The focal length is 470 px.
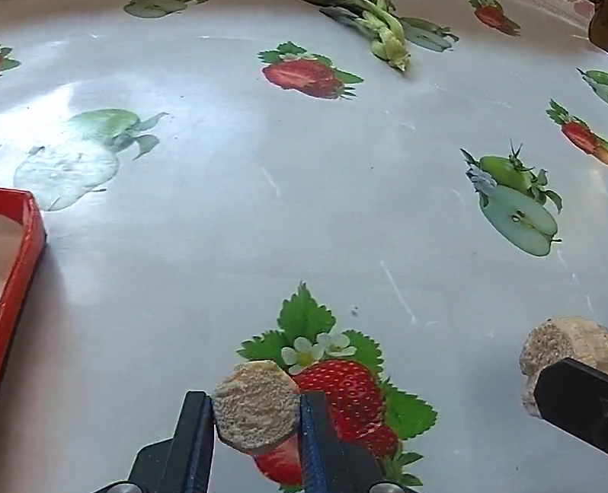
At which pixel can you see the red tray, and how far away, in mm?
(31,235), 164 mm

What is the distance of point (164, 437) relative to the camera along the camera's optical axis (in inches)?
5.92

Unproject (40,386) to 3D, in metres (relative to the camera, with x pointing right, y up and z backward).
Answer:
(-0.099, -0.052, -0.152)

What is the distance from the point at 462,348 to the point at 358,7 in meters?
0.35

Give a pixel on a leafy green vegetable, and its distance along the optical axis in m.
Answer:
(369, 11), 0.407 m

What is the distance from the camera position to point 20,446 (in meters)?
0.14

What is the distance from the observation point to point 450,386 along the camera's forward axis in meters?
0.18

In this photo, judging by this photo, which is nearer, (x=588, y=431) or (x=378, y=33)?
(x=588, y=431)

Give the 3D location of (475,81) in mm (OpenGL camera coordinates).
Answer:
(159, 152, -391)

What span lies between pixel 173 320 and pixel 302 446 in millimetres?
97

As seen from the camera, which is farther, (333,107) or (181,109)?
(333,107)

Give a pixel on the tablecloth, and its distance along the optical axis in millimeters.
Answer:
[239, 212], 228 millimeters

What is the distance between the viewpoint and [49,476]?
13.1 cm

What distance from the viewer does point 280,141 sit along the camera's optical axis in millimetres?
272

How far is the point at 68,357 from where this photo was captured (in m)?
0.16

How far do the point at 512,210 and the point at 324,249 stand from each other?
134mm

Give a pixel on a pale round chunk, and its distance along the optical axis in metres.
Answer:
[256, 406], 0.110 metres

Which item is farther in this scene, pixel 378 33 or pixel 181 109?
pixel 378 33

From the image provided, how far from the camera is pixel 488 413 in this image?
180mm

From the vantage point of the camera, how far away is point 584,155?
1.148 ft

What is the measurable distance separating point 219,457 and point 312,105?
23.2 centimetres
